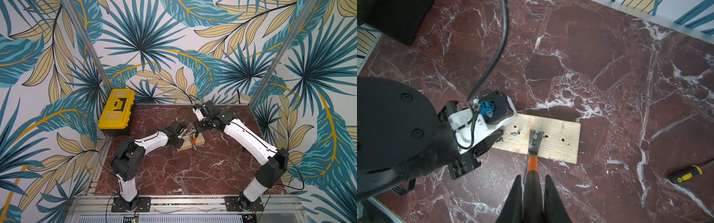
distant one of the table at 608,77, the wooden board at 560,143 - the table
distant one of the standing nail at 536,136, pixel 562,72 - pixel 562,72
distant one of pixel 660,174, pixel 579,16 - pixel 579,16
distant one of pixel 501,204, pixel 528,18 - pixel 528,18
